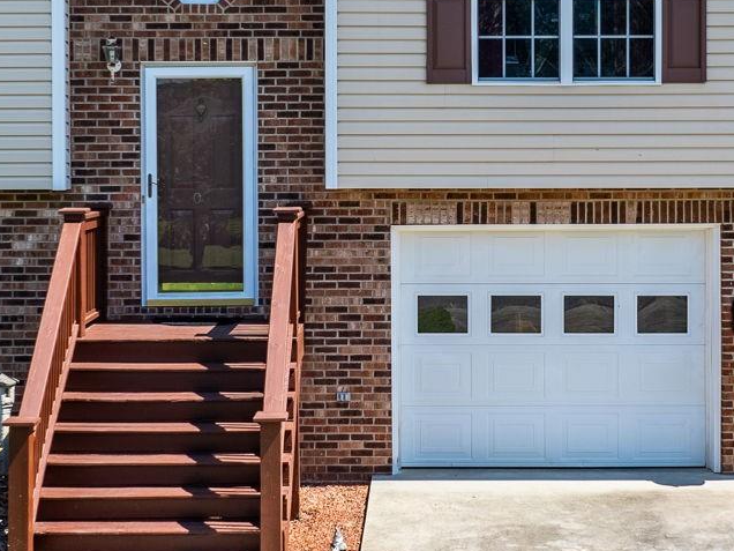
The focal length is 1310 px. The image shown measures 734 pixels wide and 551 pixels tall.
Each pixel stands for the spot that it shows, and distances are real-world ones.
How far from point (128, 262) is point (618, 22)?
14.8 ft

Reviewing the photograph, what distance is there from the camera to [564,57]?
10.6 metres

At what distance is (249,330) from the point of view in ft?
34.1

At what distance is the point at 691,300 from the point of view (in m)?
11.1

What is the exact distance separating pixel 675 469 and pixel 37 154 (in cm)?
595

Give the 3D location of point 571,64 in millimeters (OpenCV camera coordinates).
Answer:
(1684, -1737, 10589)

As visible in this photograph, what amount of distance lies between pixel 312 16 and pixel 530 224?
2.50m

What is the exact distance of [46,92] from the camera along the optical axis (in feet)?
34.9

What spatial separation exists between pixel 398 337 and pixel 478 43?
2.56m

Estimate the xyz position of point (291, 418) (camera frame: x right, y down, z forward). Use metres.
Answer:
(-0.54, 1.02, 9.64)

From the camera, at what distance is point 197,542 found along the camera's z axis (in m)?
8.84

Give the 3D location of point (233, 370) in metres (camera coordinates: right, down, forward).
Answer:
(-1.01, 0.70, 10.08)

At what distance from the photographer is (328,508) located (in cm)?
1028

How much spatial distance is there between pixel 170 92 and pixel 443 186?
2.41 meters

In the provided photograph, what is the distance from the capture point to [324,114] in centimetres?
1070

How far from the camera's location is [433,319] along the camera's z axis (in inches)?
439

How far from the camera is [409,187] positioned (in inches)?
421

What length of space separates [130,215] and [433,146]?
2.57 metres
